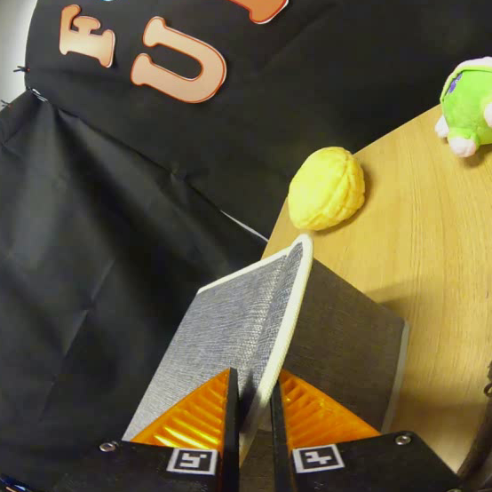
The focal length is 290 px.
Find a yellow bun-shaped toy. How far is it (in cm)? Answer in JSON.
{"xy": [328, 184], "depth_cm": 43.9}
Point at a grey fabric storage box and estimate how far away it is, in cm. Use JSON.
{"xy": [281, 317], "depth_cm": 14.8}
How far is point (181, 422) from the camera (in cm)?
9.2
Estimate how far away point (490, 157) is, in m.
0.257
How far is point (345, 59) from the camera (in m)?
0.467
